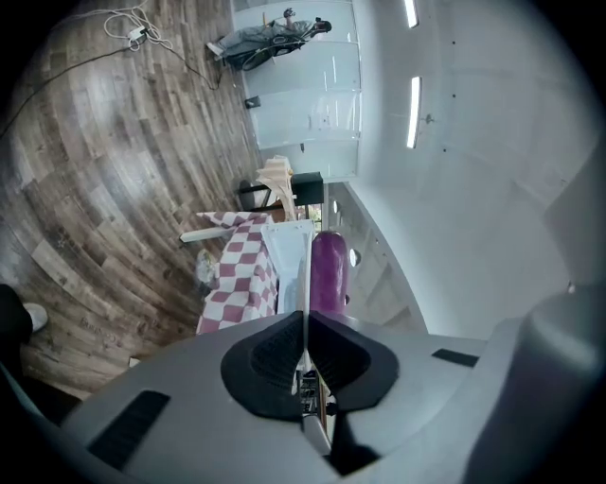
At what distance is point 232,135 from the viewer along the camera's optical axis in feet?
5.639

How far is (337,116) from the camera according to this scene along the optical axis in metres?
2.520

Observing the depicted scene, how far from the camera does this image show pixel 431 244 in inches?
73.56

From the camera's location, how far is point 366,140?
2.819 metres

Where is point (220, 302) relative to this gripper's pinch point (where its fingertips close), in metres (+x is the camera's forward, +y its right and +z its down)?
(0.393, -0.341, 0.197)

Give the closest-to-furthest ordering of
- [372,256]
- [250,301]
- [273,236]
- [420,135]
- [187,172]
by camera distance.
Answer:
[250,301] < [273,236] < [187,172] < [420,135] < [372,256]

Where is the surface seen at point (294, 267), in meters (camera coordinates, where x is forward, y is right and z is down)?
(0.811, -0.047, 0.156)

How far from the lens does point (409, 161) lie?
106.99 inches

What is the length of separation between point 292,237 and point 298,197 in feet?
5.112

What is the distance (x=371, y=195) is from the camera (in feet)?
10.142

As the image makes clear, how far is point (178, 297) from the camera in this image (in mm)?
802

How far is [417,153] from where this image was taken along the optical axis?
2.406 meters

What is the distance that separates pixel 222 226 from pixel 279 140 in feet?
9.834

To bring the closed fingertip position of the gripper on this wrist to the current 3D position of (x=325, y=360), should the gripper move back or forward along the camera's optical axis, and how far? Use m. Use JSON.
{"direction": "back", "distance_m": 0.035}

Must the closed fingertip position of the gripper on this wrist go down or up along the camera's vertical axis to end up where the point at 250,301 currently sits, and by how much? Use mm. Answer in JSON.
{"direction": "down", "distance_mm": 177}

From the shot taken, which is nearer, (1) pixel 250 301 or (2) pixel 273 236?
(1) pixel 250 301

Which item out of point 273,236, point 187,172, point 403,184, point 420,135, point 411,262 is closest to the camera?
point 273,236

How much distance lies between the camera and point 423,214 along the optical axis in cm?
242.2

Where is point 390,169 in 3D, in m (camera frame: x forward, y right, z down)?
(3.239, 2.329, -1.908)

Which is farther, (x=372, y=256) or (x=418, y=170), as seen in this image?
(x=372, y=256)

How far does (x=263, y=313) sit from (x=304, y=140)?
3517 millimetres

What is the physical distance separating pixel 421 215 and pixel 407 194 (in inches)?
36.38

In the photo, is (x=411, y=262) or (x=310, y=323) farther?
(x=411, y=262)

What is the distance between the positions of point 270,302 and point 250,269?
203mm

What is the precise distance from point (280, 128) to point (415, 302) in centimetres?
393.1

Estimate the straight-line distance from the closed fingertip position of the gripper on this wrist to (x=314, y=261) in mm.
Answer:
50

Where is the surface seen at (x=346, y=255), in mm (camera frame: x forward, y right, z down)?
(150, 46, 16)
